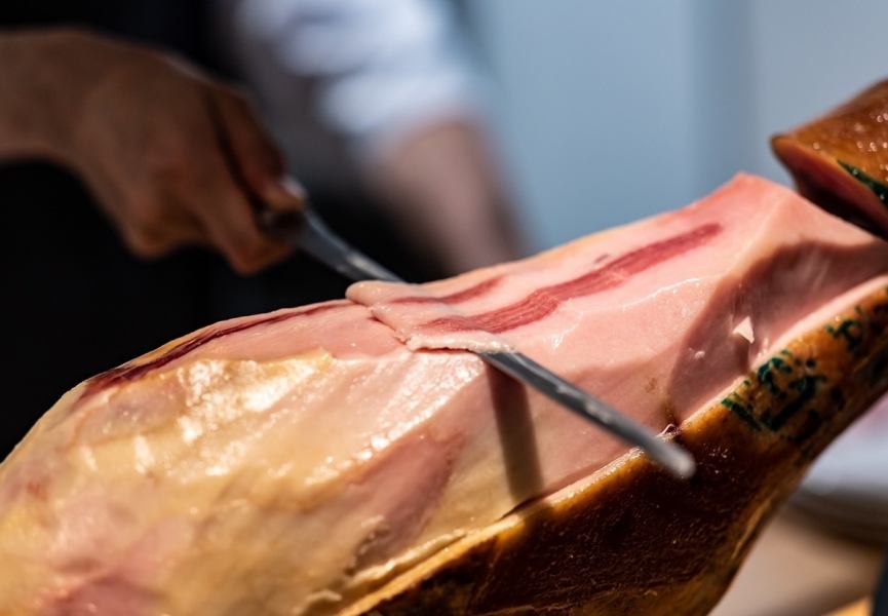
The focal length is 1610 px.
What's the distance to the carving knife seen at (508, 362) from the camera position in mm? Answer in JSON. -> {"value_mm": 736}
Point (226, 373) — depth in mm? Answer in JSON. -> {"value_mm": 731}
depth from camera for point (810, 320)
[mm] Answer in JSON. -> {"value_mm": 837}
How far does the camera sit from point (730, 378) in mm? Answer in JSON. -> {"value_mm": 799}
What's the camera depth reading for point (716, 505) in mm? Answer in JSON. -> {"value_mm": 802}
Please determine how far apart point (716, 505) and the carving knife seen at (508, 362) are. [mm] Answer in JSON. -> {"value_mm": 145}
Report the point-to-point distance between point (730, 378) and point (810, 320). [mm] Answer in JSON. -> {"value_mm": 68}
